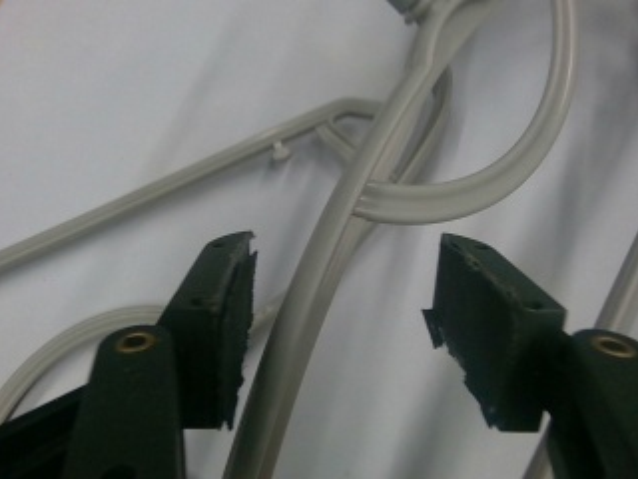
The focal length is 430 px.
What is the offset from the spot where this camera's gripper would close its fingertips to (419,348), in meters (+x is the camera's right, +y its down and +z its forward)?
(0.036, 0.039, 0.071)

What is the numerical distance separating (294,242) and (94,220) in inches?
4.24

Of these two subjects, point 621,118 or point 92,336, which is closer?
point 92,336

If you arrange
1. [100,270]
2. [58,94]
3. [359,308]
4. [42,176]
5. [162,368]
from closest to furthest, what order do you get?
[162,368] → [359,308] → [100,270] → [42,176] → [58,94]

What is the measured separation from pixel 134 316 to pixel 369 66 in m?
0.188

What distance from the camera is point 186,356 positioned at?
2.93 inches

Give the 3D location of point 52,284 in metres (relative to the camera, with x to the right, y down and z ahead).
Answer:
(-0.136, 0.023, 0.216)

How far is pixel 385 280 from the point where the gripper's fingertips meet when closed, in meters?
0.089

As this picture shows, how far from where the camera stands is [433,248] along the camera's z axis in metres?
0.203

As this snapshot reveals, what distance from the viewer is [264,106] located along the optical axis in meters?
0.251

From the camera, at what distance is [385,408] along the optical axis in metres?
0.176

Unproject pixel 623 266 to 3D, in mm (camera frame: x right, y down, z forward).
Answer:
(132, 12, 190)

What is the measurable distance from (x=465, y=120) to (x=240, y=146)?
0.122m

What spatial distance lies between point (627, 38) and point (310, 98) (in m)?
0.177

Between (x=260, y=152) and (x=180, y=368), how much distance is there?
6.85 inches

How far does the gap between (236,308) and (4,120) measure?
27.8cm

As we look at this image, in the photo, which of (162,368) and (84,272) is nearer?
(162,368)

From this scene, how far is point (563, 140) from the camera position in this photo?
8.64 inches

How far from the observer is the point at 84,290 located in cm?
21.3

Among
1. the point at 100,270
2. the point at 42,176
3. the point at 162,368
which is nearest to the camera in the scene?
the point at 162,368

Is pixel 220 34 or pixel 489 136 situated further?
pixel 220 34

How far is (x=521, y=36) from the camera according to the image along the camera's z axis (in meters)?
0.251

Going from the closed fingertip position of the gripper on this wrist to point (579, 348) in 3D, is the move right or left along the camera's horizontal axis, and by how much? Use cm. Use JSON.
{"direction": "right", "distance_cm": 3.5}

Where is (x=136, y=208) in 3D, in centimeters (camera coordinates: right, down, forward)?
(-9.8, -1.6, 22.8)

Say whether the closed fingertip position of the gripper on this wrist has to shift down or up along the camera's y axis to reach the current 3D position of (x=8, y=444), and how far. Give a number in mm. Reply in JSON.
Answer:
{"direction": "down", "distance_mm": 22}

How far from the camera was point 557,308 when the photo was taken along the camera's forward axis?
0.074 m

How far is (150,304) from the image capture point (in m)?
0.205
